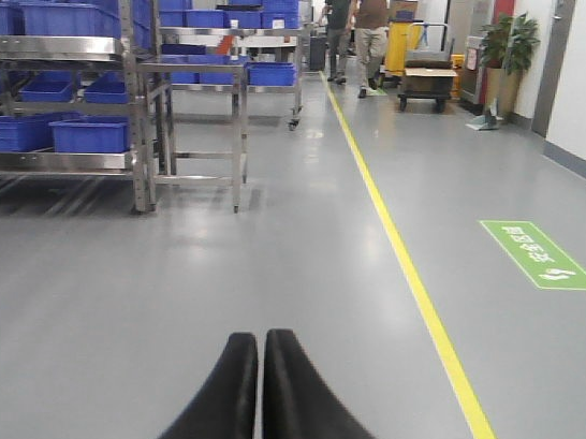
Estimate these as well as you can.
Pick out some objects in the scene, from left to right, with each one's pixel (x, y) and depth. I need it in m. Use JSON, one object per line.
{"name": "blue plastic bin", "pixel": [77, 19], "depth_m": 2.405}
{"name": "blue plastic bin", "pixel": [90, 134], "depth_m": 2.607}

